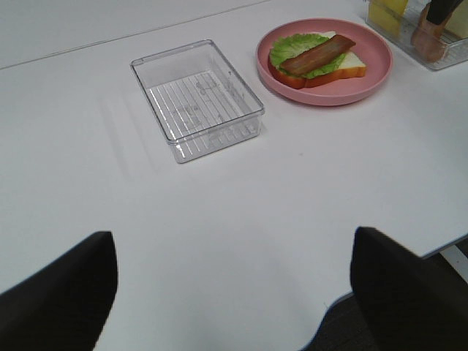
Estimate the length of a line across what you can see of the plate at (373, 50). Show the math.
Actual span ≈ 20.4 cm
Opposite edges: (257, 62), (392, 62)
Span in pixels = 392 - 257 = 135 px
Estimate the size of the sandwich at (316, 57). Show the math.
Actual span ≈ 13.4 cm
Opposite edges: (268, 68), (350, 50)
Span in pixels = sqrt((350 - 268)^2 + (68 - 50)^2) = 84 px
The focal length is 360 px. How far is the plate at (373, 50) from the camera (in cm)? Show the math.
Depth = focal length * actual span / span in pixels = 360 * 20.4 / 135 = 54.4 cm
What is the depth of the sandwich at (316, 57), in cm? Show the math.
Depth = focal length * actual span / span in pixels = 360 * 13.4 / 84 = 57.4 cm
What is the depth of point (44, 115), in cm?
54.3
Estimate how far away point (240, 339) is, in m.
0.331
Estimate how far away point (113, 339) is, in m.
0.335
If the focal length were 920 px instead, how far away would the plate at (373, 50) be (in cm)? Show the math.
Depth = focal length * actual span / span in pixels = 920 * 20.4 / 135 = 139.0 cm
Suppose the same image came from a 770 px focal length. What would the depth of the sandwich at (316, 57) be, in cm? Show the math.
Depth = focal length * actual span / span in pixels = 770 * 13.4 / 84 = 122.8 cm
